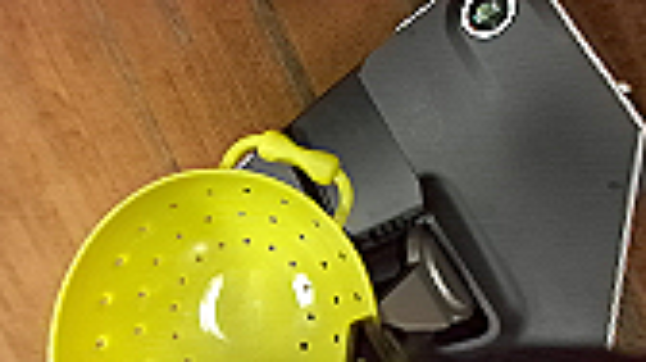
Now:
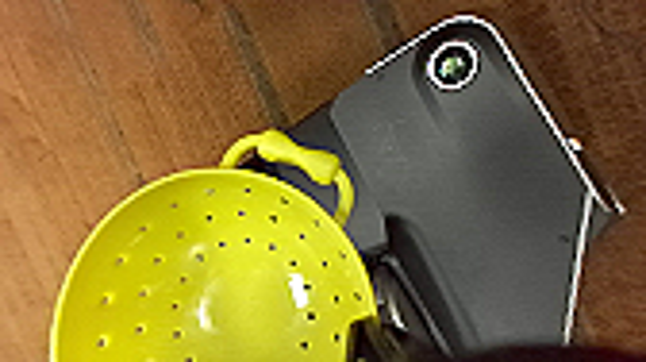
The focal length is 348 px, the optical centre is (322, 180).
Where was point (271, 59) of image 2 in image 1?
[297, 35]
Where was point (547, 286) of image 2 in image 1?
[596, 238]
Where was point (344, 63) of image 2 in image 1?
[371, 32]
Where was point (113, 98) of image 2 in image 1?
[146, 87]
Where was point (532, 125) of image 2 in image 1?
[576, 66]
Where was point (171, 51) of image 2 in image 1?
[198, 35]
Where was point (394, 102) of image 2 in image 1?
[426, 56]
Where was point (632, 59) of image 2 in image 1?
out of view
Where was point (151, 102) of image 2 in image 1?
[182, 87]
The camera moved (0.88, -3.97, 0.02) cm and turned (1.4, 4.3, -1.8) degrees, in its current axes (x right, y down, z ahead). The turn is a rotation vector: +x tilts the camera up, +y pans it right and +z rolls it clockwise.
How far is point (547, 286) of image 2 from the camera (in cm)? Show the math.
Same point in image 1: (596, 238)
Lens distortion: small
Corrected for the turn = (596, 238) rotated by (-1.4, -4.3, 1.8) degrees = (555, 251)
Parallax in y = 251 - 286 = -35 px
Pixels from centre = 251 - 180 = 71 px
Depth = (focal length * move down - pixels from centre * move ahead) / parallax = (348 * (-3.97) - 71 * 0.02) / (-35) = (-1381.56 - 1.42) / (-35) = -1382.98 / (-35) = 39.5 cm
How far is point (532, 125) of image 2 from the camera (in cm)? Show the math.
Same point in image 1: (576, 66)
Lens distortion: small
Corrected for the turn = (576, 66) rotated by (-1.4, -4.3, 1.8) degrees = (539, 88)
Parallax in y = 88 - 125 = -37 px
Pixels from centre = 88 - 180 = -92 px
Depth = (focal length * move down - pixels from centre * move ahead) / parallax = (348 * (-3.97) - (-92) * 0.02) / (-37) = (-1381.56 - (-1.84)) / (-37) = -1379.72 / (-37) = 37.3 cm
